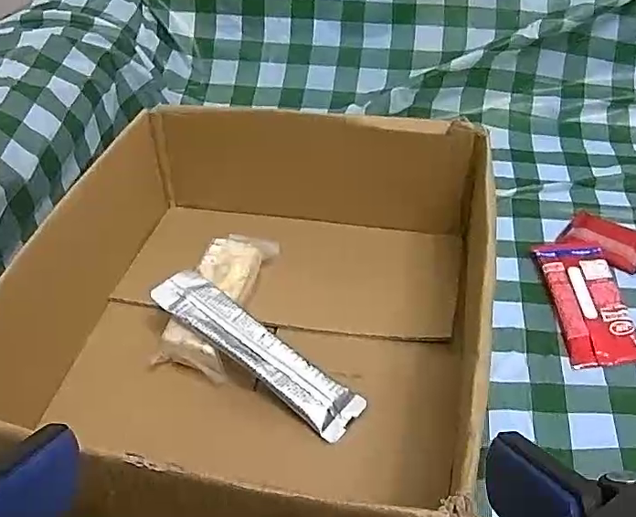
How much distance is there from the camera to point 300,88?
78.7 cm

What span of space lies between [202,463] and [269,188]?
26.1cm

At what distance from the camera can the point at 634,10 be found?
0.698 m

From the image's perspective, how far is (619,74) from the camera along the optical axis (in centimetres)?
72.9

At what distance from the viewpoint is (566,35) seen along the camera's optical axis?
0.721 meters

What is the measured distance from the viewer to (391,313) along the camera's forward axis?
0.490m

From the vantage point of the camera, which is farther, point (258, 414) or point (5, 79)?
point (5, 79)

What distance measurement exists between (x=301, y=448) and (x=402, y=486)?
0.217 ft

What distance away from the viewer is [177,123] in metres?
0.557

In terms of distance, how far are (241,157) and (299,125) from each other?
60mm

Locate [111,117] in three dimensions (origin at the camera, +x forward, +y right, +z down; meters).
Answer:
(0.689, -0.217, -0.150)

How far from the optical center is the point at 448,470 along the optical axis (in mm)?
382

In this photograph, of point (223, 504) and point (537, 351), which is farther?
point (537, 351)

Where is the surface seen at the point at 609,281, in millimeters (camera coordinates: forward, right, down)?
(531, 242, 18)

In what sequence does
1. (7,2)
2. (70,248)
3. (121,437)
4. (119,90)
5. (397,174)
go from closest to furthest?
(121,437), (70,248), (397,174), (119,90), (7,2)

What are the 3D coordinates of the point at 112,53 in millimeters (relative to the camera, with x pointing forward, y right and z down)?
(703, -222, -226)

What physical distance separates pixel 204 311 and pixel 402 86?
1.354ft

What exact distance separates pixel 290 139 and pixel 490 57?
1.032ft

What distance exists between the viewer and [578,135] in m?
0.726

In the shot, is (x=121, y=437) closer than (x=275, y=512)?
No

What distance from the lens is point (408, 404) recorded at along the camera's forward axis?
0.424m

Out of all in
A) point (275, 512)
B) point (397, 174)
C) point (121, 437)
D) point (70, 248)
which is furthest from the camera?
point (397, 174)

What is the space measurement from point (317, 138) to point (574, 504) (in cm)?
46.3
